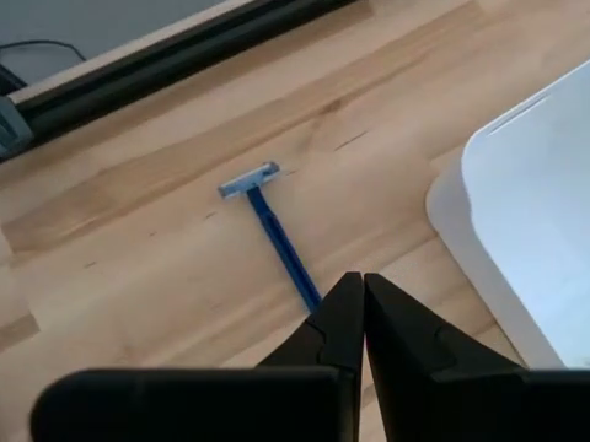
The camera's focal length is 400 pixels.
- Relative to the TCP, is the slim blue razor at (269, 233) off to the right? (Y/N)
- N
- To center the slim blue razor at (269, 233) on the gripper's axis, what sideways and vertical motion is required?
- Left by 49 mm / down by 38 mm
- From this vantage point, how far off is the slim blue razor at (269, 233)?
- About 260 mm
